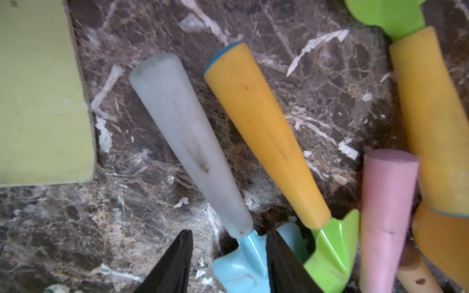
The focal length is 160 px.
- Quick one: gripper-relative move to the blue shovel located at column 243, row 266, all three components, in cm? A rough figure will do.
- 1 centimetre right, 3 centimetres down and 0 centimetres forward
